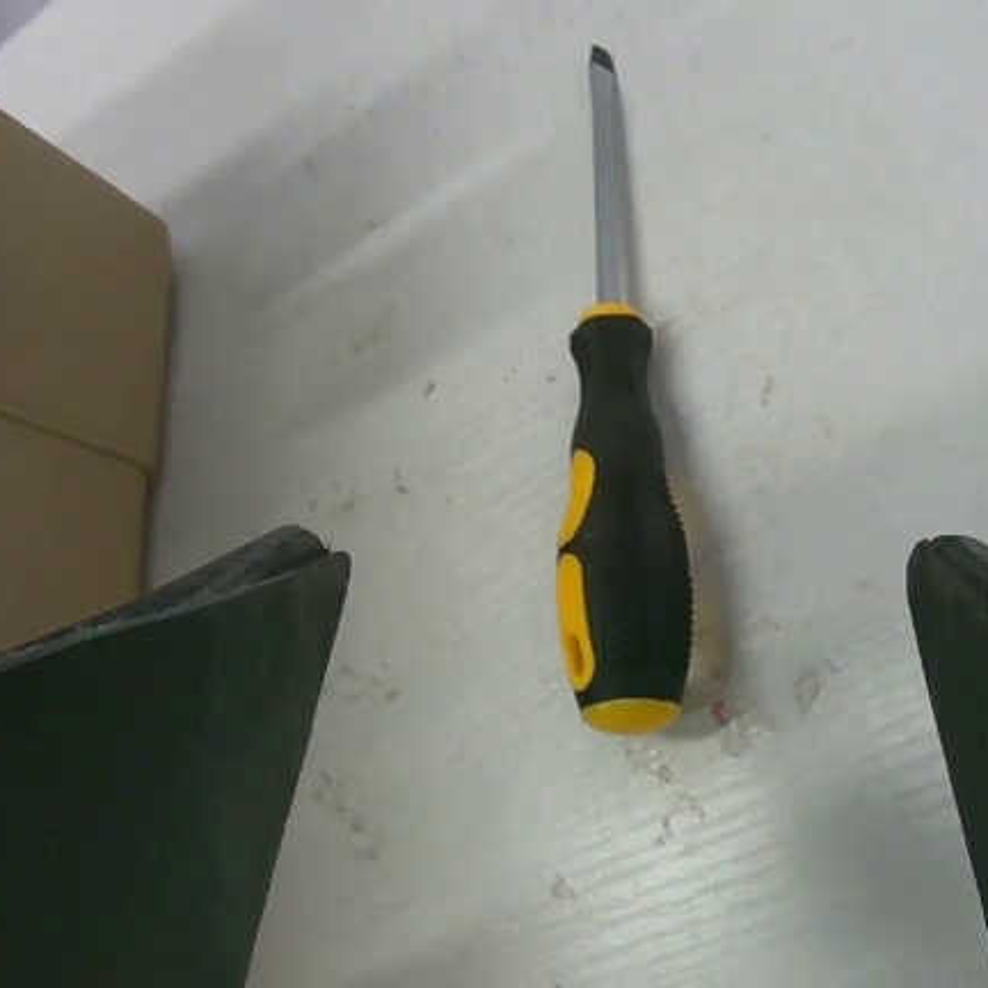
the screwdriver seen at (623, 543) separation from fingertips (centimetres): 5.8
